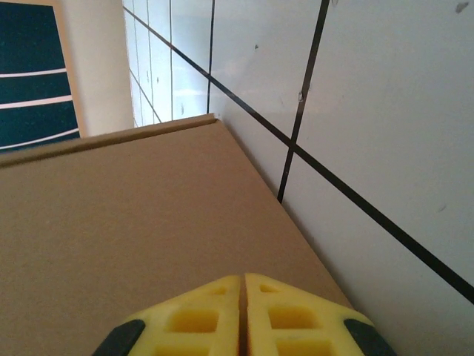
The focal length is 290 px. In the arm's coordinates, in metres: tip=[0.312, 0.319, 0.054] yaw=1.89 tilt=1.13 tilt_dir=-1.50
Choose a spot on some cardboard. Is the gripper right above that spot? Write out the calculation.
Cardboard: pixel (124, 220)
Where the gripper would land: (342, 258)
Offset right in the picture ≈ -0.060 m
Offset up in the picture ≈ 0.008 m
Picture right, in the arm's axes = (cos(yaw), sin(yaw)) = (cos(1.89), sin(1.89)) = (-0.314, 0.949)
Picture up, in the arm's axes = (-sin(yaw), cos(yaw)) = (-0.949, -0.314)
Move = offset right × picture right + offset up × picture up = -0.060 × (-0.314, 0.949) + 0.008 × (-0.949, -0.314) = (0.011, -0.059) m
Target = tip + move = (0.312, 0.319) + (0.011, -0.059) = (0.323, 0.260) m
Distance to move = √(0.011² + (-0.059)²) = 0.060 m
Lined up (within 0.02 m)? 0.060 ≥ 0.02, so no
